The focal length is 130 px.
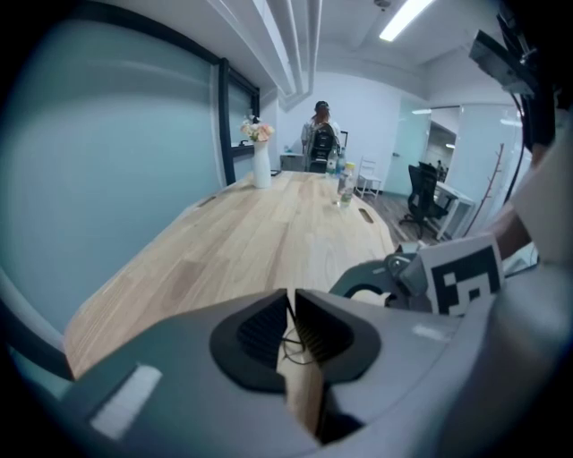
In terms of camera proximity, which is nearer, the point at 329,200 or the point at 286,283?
the point at 286,283

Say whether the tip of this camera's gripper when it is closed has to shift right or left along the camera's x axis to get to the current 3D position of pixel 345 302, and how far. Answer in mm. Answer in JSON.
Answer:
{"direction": "right", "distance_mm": 29}

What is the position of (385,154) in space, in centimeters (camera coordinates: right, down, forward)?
(235.4, -174.0, 263.9)

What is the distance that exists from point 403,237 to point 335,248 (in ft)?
6.931

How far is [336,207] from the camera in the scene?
536mm

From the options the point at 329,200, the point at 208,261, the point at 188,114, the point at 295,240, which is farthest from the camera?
the point at 188,114

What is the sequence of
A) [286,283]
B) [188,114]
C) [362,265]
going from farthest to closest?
[188,114] → [286,283] → [362,265]

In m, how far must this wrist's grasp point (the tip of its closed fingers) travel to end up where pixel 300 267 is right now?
0.170

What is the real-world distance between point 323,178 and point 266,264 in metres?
0.847

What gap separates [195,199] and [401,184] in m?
4.352

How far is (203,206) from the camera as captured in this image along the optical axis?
51.6 cm

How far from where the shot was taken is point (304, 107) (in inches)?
94.22

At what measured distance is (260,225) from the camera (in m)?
0.401

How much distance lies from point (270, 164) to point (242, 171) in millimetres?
680

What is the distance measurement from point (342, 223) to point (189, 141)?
112.2 centimetres

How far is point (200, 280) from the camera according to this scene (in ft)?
0.759

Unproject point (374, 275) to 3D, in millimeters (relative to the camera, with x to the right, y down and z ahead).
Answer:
(93, 54, 126)

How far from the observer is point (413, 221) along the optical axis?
1953 millimetres

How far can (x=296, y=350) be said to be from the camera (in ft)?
0.485

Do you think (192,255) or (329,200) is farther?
(329,200)

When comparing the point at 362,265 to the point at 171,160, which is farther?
the point at 171,160

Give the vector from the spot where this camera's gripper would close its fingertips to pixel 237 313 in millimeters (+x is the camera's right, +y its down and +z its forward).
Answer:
(-35, -6, -46)

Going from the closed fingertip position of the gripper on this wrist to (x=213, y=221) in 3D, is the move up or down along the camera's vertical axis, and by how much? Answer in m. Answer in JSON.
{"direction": "up", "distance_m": 0.068}

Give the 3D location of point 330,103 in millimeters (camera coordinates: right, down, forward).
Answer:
(923, -2663, 2261)

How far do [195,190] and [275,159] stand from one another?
154.7 cm

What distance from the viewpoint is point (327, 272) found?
0.866ft

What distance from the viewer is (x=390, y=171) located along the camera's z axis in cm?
281.9
